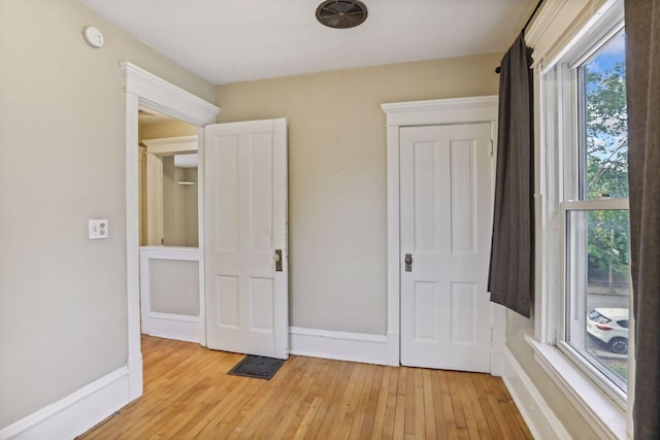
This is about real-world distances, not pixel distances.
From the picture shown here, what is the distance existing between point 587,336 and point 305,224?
6.53 ft

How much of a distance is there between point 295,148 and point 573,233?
6.78 feet

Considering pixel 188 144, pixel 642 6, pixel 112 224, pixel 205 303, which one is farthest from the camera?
pixel 188 144

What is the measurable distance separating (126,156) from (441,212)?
2289 millimetres

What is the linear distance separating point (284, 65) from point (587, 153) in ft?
7.14

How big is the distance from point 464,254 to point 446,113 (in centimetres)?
109

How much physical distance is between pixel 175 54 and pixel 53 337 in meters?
2.06

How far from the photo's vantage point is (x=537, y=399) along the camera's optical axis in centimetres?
173

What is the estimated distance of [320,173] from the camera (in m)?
2.73

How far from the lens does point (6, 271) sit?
1498 mm

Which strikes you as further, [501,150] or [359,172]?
[359,172]

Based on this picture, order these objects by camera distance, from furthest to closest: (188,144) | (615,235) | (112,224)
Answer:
(188,144)
(112,224)
(615,235)

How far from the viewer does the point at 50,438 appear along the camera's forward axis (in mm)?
1647

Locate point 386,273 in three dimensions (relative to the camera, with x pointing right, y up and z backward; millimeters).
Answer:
(464, -443, -2607)

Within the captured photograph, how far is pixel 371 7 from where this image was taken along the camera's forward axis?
1872 millimetres

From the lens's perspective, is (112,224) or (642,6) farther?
(112,224)

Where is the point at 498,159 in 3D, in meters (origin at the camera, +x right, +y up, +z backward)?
(1.11, 0.40, -2.08)

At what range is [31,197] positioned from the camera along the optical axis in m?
1.59

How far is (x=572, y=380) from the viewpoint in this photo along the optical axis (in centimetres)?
140

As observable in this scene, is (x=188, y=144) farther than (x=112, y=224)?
Yes

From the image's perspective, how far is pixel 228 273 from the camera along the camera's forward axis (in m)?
2.83

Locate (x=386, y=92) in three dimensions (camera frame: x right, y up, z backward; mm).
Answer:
(463, 1054, -2602)

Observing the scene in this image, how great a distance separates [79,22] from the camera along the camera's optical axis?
71.4 inches
